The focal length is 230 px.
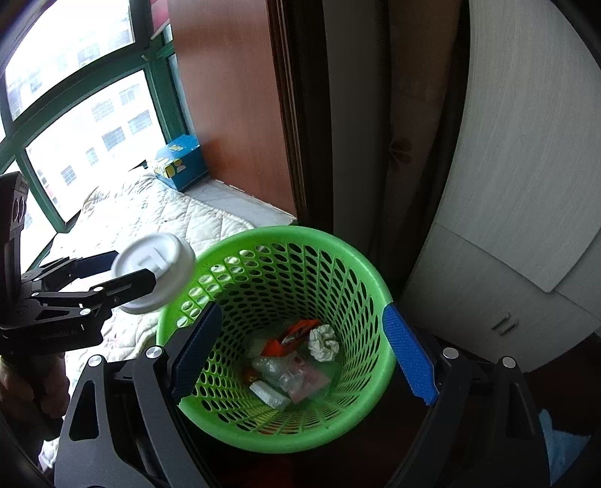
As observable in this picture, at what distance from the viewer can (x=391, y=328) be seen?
3.95 inches

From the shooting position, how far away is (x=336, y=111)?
344 mm

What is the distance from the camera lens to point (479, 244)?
40.2 centimetres

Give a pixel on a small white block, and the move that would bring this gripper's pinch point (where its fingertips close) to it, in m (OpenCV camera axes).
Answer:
(269,394), offset (-0.055, 0.213, 0.189)

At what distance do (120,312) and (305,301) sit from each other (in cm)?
34.0

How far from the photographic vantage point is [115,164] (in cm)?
66.0

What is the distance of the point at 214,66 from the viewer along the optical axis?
0.28 metres

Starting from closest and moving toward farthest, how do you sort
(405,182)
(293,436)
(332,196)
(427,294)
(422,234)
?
1. (293,436)
2. (332,196)
3. (405,182)
4. (427,294)
5. (422,234)

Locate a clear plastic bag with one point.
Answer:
[278, 374]

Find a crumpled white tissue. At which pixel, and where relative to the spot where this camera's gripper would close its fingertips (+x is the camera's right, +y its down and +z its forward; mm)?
[323, 342], offset (36, 140, 250)

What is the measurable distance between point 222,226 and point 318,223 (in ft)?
0.59

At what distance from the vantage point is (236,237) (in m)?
0.31

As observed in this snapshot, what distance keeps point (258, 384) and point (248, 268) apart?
20.4 cm

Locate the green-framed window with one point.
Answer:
[75, 124]

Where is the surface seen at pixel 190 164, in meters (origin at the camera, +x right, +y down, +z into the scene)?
(-0.286, -0.199, 0.520)

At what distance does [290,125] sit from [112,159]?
83.4 centimetres

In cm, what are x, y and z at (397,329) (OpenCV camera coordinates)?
(4.3, 3.9, 9.3)

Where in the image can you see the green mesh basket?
(368,285)

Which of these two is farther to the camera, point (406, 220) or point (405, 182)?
point (406, 220)

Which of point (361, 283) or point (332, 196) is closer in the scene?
point (361, 283)

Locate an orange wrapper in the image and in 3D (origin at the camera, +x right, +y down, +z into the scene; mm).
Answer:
(287, 340), at (-26, 172, 382)

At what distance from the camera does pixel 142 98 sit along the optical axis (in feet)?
2.00

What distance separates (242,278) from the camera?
1.130 ft
